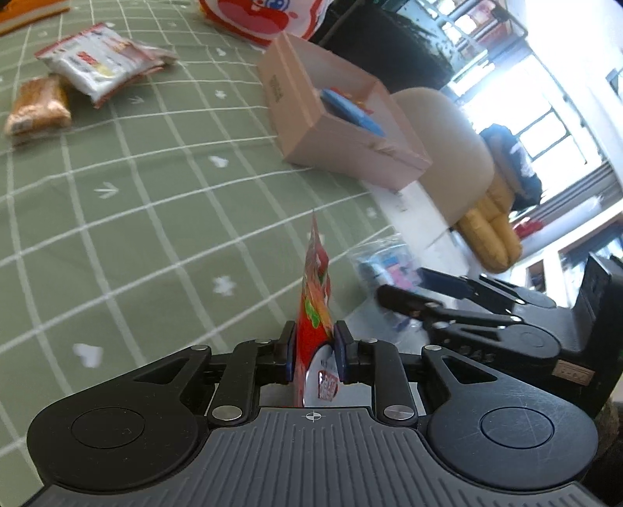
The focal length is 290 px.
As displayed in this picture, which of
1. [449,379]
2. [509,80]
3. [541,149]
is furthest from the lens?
[541,149]

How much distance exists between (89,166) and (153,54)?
137mm

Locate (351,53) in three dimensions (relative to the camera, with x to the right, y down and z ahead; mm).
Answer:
(312, -1607, 1867)

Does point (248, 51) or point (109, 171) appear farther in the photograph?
point (248, 51)

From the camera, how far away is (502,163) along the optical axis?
1789 millimetres

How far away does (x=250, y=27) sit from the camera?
345 mm

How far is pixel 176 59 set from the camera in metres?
0.26

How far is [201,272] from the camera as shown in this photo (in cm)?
18.0

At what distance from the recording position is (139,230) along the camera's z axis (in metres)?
0.17

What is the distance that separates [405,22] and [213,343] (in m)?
2.39

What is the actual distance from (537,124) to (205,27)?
4.97 m

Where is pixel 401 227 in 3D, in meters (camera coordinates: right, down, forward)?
(0.113, -0.039, 0.355)

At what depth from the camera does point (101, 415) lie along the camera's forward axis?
49 mm

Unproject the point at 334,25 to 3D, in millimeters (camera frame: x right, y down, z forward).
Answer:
(180, -1861, 1784)

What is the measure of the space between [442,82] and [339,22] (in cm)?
99.0

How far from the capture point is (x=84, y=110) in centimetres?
16.5

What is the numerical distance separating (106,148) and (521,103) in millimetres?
4816

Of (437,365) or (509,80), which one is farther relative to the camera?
(509,80)

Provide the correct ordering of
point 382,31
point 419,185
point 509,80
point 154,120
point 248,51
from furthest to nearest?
point 509,80 → point 382,31 → point 419,185 → point 248,51 → point 154,120

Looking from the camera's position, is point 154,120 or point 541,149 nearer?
point 154,120

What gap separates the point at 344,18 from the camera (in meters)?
1.72

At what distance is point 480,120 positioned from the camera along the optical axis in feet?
11.02

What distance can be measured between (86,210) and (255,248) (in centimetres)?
12.7
